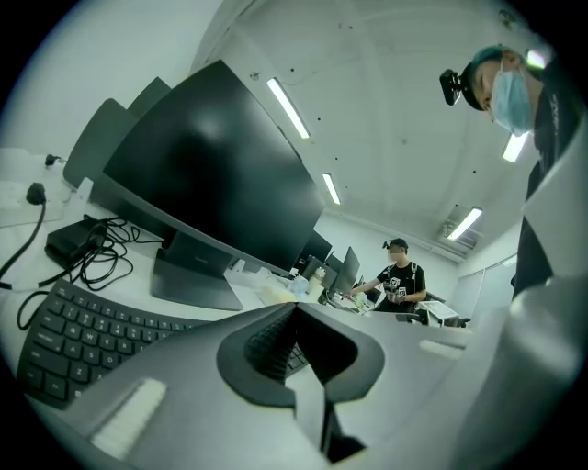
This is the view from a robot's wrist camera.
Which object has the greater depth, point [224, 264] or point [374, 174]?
point [374, 174]
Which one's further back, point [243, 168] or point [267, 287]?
point [267, 287]
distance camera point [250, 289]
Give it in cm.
46.2 cm
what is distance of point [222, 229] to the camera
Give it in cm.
27.1 cm
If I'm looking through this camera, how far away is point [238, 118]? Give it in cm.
22.2 cm
